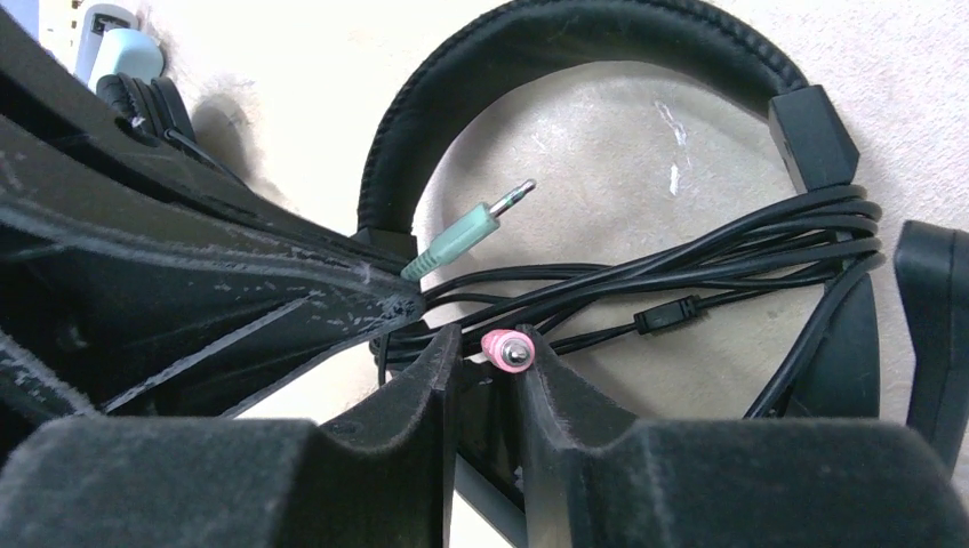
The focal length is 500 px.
<question>how far is the large black over-ear headphones at pixel x=536, y=37 in front of gripper along the direction its pointing
Options: 5.1 inches | 2.9 inches | 1.7 inches</question>
<answer>2.9 inches</answer>
<question>How far do I need to slide sideways to line up with the large black over-ear headphones at pixel x=536, y=37?</question>
<answer>Right: 0.6 inches</answer>
